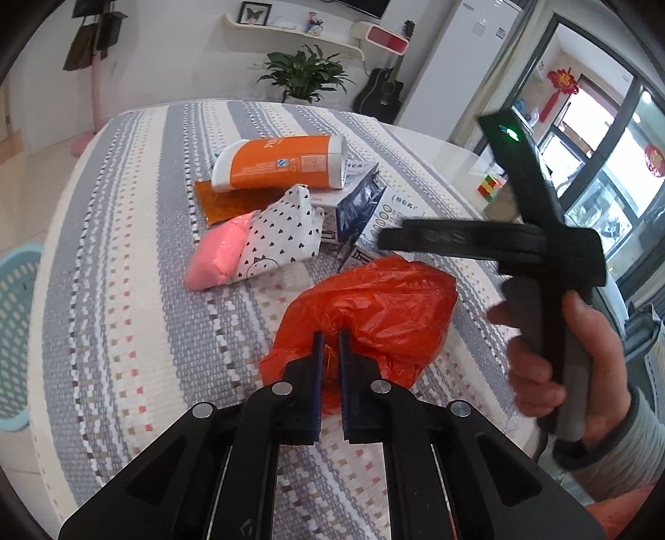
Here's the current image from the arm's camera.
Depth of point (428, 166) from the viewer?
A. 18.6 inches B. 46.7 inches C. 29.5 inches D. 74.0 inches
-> A
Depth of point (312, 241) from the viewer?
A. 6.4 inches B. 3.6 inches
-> A
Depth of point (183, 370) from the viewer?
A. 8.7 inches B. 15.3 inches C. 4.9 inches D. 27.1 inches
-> C
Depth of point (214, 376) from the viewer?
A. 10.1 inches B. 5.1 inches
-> B
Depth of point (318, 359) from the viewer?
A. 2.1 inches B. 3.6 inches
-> B
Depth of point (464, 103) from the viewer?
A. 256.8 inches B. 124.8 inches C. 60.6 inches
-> C
